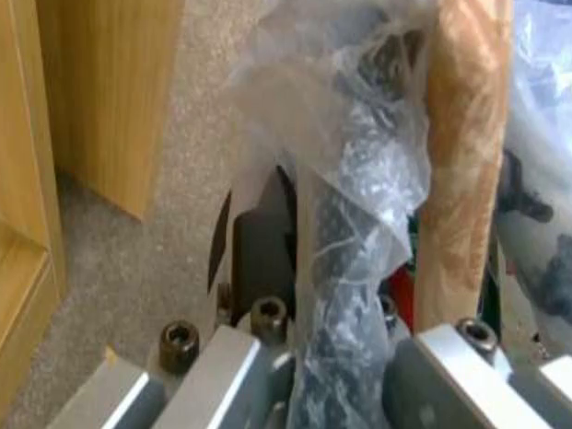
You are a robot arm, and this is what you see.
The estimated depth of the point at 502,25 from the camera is 9.6 centimeters.
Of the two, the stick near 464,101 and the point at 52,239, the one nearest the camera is the stick near 464,101.
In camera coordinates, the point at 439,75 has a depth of 9.7 centimeters.
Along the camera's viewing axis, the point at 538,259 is 19.2 centimeters out.
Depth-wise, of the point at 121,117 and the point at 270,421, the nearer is the point at 270,421.
